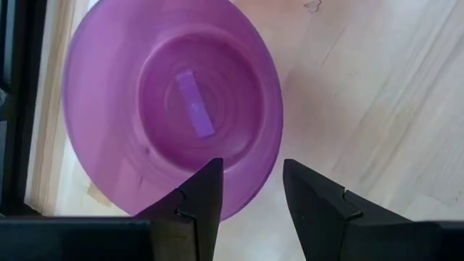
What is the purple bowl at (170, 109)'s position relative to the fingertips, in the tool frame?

left: 2.1 in; up: 0.7 in; forward: 2.2 in

